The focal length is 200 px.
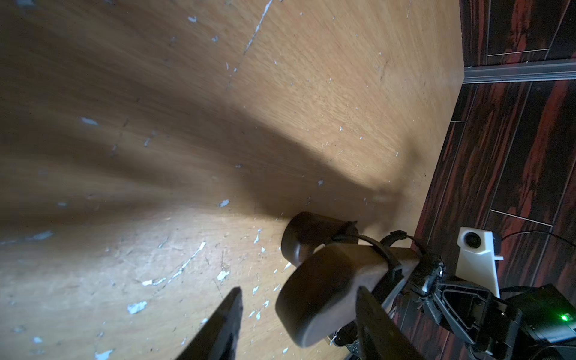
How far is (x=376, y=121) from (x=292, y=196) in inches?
6.43

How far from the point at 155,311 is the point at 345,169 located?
206 mm

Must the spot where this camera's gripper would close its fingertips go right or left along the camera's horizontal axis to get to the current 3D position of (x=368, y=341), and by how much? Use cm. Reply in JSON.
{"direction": "right", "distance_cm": 3.1}

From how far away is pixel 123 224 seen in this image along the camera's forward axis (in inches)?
3.96

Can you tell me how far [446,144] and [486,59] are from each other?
0.732 feet

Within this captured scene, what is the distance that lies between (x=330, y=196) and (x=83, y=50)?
20.5 centimetres

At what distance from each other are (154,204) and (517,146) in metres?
0.799

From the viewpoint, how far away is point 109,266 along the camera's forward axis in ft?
0.330

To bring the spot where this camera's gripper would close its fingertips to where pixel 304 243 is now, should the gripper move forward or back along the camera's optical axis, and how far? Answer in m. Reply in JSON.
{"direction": "forward", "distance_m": 0.082}

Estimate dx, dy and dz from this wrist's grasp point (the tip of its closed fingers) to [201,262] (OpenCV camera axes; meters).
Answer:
(-0.063, 0.000, 0.040)

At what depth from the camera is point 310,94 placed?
0.559 ft

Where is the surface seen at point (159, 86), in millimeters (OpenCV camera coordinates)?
(-66, -44, 98)

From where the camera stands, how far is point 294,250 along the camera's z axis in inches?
7.09

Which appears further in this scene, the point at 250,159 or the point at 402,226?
the point at 402,226

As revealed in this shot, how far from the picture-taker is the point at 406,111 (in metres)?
0.331

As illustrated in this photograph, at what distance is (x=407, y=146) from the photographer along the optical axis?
0.375 meters

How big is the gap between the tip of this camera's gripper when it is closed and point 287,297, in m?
0.005

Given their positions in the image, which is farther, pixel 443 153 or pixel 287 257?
pixel 443 153

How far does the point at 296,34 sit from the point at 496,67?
28.38 inches

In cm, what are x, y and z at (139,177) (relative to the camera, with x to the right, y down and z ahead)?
(-7.7, -0.2, 10.1)

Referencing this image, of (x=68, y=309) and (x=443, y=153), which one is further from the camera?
(x=443, y=153)

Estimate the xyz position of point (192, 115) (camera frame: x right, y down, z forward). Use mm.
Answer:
(-56, -35, 111)

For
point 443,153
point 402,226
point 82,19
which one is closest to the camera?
point 82,19

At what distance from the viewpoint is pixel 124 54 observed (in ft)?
0.285

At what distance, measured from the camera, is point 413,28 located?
0.278 meters

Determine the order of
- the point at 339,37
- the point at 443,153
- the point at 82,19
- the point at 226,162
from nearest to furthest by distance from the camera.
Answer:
the point at 82,19, the point at 226,162, the point at 339,37, the point at 443,153

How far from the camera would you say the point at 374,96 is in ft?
0.807
